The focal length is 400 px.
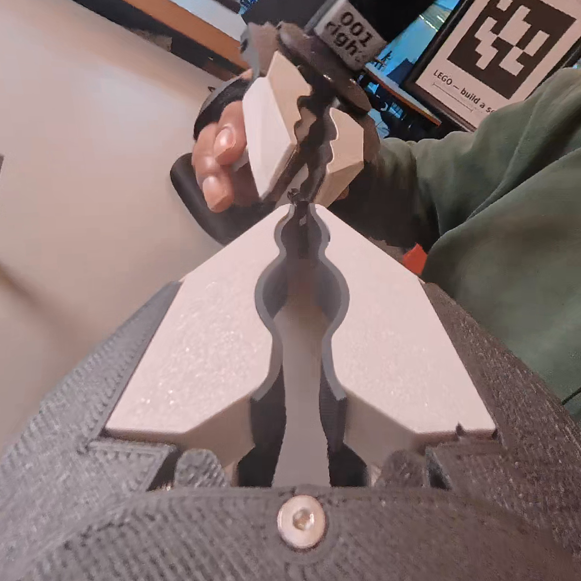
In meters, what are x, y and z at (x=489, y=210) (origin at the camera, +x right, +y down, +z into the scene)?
(0.158, -0.065, 0.311)

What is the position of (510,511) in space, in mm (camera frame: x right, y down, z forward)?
(30, 29, 58)

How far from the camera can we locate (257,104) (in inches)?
6.55

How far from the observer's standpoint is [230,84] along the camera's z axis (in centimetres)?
19.6

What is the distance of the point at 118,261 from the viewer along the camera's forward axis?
0.239 m

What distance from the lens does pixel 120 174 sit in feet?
0.979

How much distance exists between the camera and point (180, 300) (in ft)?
0.303

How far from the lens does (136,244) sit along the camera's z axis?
10.15 inches

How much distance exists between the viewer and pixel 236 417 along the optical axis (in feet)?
0.231

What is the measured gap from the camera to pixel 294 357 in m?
0.265

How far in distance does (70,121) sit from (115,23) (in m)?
0.331

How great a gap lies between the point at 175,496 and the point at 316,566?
0.064 ft

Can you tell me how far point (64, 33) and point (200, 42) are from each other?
0.692 feet

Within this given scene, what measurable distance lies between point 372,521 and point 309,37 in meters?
0.263

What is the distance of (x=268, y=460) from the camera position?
0.670ft

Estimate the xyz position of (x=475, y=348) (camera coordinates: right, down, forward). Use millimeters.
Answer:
(36, 11, 80)
